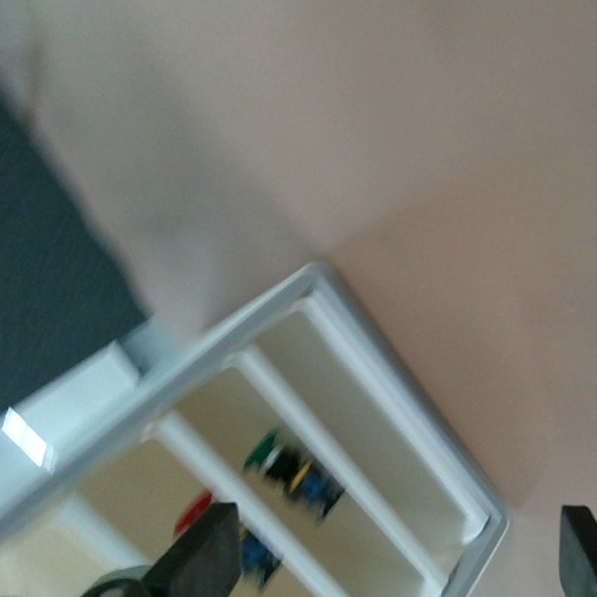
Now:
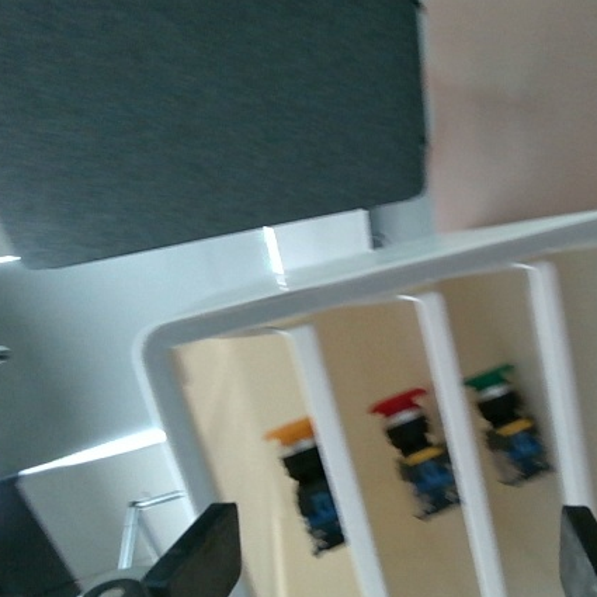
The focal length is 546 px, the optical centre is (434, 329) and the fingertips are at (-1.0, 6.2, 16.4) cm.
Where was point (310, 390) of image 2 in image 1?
[104, 548]
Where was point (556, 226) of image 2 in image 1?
[246, 316]
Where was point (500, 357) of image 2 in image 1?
[264, 428]
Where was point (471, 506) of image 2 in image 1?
[292, 558]
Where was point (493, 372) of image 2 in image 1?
[264, 443]
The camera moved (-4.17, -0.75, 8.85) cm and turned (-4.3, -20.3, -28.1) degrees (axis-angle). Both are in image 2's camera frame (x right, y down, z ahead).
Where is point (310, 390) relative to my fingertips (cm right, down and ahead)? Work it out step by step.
Same point in image 1: (104, 548)
Lens distortion: small, but the shift is too small to rely on once the turn is undone
Depth ~ 26.4 cm
Right of the camera = (x - centre x) * depth / focal length = (310 - 434) * 26.4 / 546 = -6.0 cm
Down from the camera = (y - centre y) * depth / focal length = (390 - 329) * 26.4 / 546 = 2.9 cm
Offset = (right, down, depth) - fingertips = (-6.0, 2.9, 26.4) - (-1.0, 6.2, 16.4) = (-5.0, -3.3, 10.0) cm
Between the fingers? no
